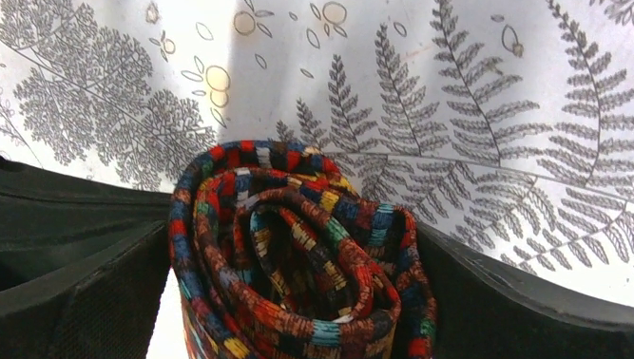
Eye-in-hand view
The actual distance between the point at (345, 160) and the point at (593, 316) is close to 0.096 meters.
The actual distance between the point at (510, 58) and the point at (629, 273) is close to 0.078 meters.
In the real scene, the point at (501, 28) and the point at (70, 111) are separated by 0.186 meters, point to point.
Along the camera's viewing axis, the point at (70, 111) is 0.191 meters out.
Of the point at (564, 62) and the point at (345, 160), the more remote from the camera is the point at (345, 160).
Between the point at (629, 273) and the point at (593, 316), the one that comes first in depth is the point at (593, 316).
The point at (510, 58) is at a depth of 0.123 meters.
